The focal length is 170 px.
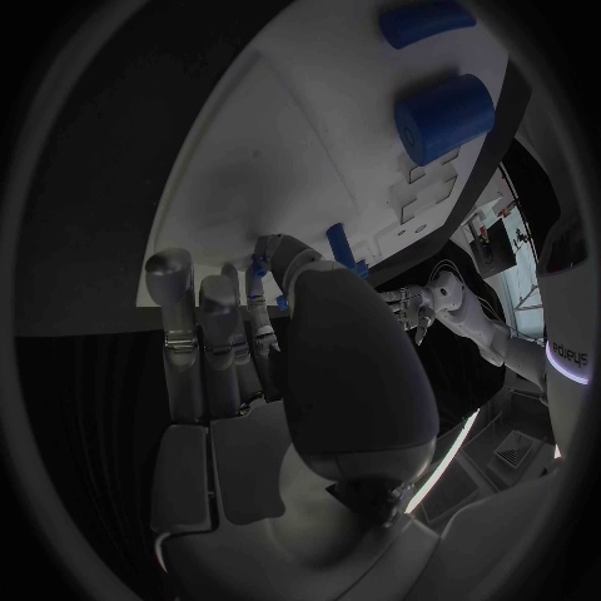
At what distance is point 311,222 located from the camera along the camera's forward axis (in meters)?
0.12

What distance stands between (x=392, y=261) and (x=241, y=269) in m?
0.38

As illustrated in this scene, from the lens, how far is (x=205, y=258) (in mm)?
108

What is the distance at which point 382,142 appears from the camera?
0.273 ft

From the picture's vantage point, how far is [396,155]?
9.6 centimetres

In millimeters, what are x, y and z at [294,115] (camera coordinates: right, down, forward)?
(0, -58, 52)

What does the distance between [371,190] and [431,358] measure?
4.311 feet

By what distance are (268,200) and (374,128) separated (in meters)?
0.07

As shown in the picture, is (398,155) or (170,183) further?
(398,155)

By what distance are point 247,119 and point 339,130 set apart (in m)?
0.05

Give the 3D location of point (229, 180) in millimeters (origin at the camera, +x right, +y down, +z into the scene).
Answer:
(-30, -44, 67)

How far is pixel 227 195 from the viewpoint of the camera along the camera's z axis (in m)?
0.07

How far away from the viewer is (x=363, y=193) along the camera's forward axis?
0.417ft

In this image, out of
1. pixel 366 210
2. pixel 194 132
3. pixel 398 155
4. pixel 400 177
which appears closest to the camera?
pixel 194 132

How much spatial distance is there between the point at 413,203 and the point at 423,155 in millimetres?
81

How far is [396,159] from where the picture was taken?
99 mm

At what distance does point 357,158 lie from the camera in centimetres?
9.3

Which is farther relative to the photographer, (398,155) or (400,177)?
(400,177)

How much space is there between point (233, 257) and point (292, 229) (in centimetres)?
4.8

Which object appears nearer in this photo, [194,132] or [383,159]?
[194,132]

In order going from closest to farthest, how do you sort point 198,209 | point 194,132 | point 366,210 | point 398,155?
1. point 194,132
2. point 198,209
3. point 398,155
4. point 366,210

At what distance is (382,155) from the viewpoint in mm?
94

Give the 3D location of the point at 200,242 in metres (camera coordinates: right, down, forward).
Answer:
(-0.059, -0.029, 0.092)
